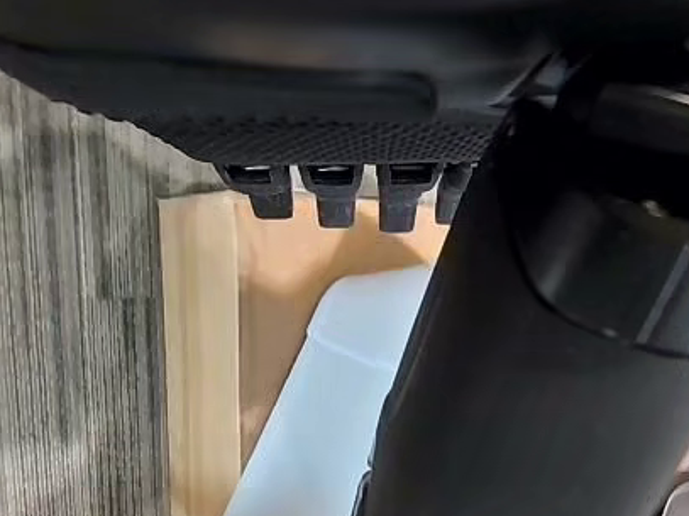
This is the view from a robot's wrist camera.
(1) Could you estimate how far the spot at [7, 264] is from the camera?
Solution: 50.3 cm.
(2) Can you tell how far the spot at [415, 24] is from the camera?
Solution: 4.7 cm.
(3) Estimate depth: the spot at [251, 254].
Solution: 43.4 cm.
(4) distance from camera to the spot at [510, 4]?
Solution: 4.5 cm.
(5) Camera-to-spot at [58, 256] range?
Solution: 52.3 cm.
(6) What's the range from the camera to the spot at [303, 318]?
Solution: 46.1 cm.
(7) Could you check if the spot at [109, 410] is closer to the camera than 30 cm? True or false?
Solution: False.
